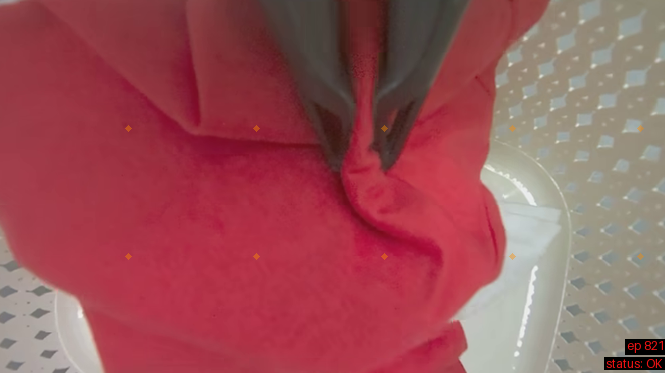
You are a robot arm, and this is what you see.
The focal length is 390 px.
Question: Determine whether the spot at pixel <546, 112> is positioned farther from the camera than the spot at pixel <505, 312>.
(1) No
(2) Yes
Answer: (1) No

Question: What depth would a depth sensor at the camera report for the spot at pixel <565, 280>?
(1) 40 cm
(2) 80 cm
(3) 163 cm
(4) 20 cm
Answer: (4) 20 cm

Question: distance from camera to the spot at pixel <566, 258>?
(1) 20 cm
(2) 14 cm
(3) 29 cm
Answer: (1) 20 cm

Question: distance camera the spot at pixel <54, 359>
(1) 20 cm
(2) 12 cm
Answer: (1) 20 cm

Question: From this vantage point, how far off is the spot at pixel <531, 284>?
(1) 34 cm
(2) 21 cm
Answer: (2) 21 cm

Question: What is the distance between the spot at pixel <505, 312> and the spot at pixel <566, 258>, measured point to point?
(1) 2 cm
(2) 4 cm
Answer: (2) 4 cm

